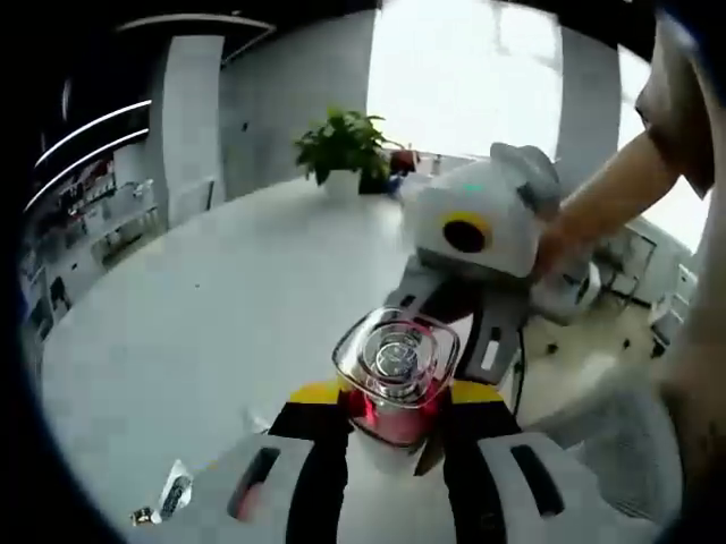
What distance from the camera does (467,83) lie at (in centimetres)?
146.0

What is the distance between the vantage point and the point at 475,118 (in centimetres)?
161.8

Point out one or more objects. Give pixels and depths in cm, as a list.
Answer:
- round white table (227, 306): 36.8 cm
- potted green plant (343, 147): 73.4 cm

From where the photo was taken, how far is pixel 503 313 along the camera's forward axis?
0.139 m

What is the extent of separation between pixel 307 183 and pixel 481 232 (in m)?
1.291

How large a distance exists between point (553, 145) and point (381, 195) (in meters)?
1.673

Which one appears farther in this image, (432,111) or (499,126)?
(432,111)

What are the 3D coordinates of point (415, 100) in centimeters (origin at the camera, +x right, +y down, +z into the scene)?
(26.8, -162.0, 172.7)

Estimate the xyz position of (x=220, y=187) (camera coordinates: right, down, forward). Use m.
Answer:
(-2.181, -1.202, 2.441)

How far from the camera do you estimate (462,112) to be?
1.639 metres

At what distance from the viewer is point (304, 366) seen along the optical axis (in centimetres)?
28.8

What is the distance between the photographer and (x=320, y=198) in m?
0.921

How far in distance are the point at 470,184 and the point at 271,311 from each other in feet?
1.202

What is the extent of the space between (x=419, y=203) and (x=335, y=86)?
2601mm

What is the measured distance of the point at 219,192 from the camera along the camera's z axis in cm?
244.6

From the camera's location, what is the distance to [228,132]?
7.270 ft

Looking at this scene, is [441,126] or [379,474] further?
[441,126]

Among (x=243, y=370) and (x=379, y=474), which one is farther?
(x=243, y=370)
